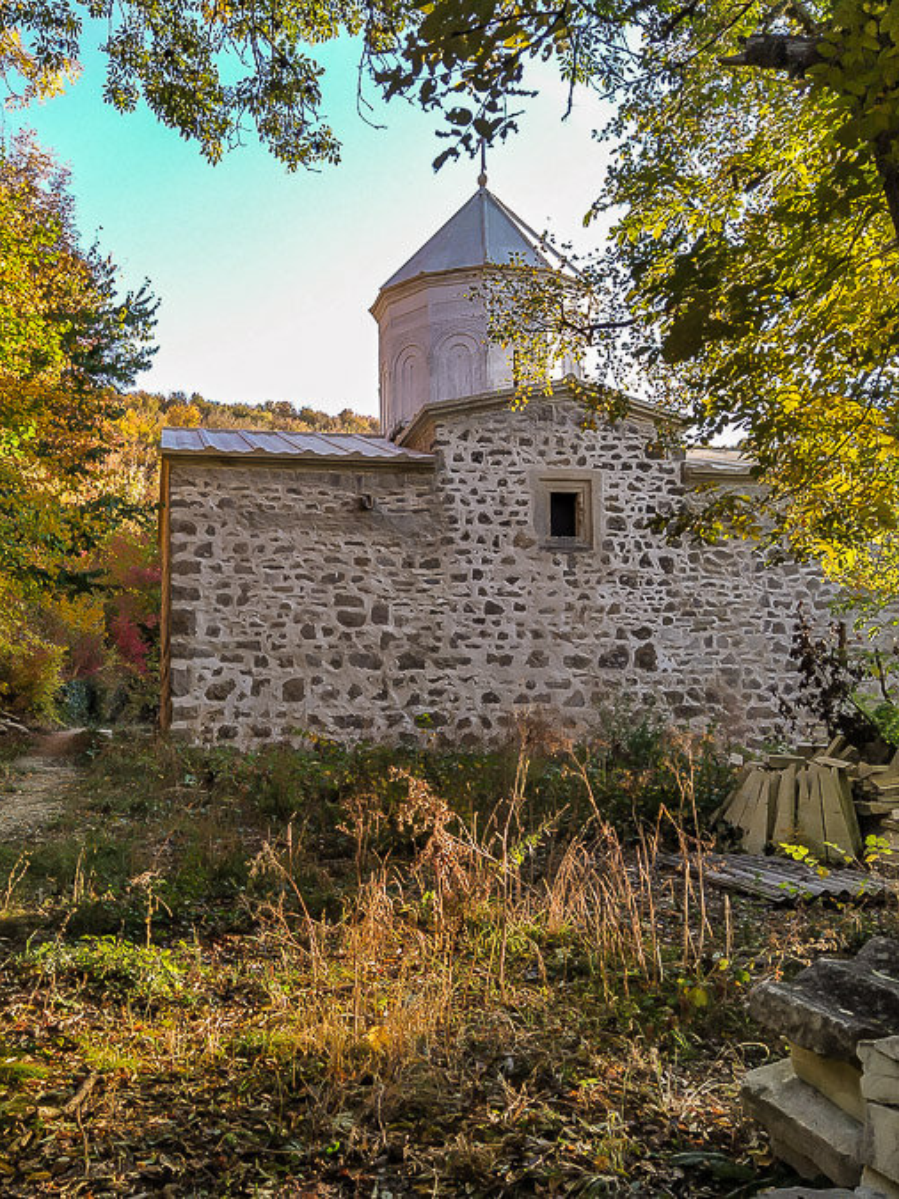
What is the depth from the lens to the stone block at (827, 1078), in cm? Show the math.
Opposite edges: (789, 1047), (865, 1101)
Actual size parallel to the image plane ~ 27.1 cm
Apparent size = sqrt((865 - 789)**2 + (1101 - 1047)**2) = 93 px
Focal length ~ 890 px
Depth = focal length * actual size / apparent size = 890 * 27.1 / 93 = 259.3 cm
